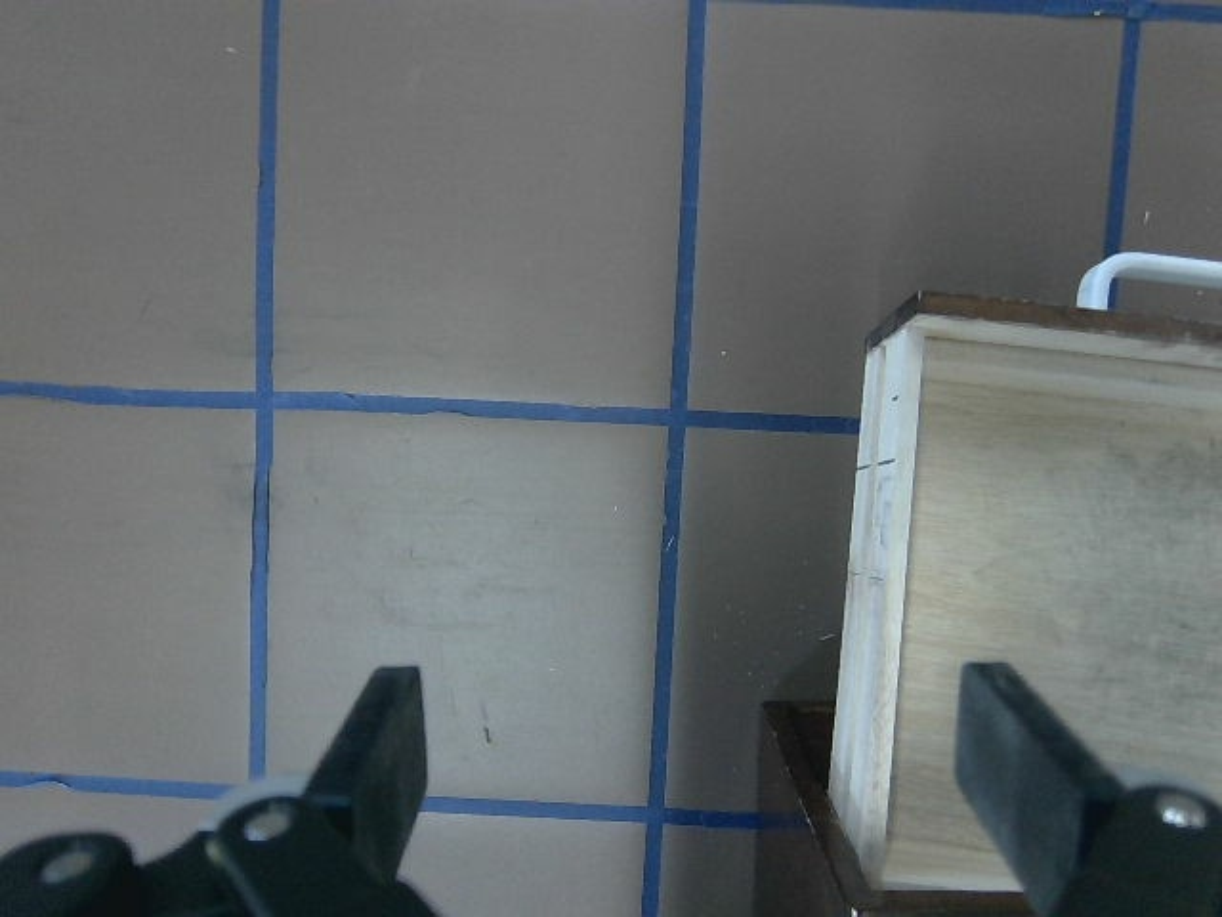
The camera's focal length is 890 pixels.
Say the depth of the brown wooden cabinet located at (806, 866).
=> 38.2 centimeters
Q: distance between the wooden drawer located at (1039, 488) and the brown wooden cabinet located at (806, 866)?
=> 19.8 centimeters
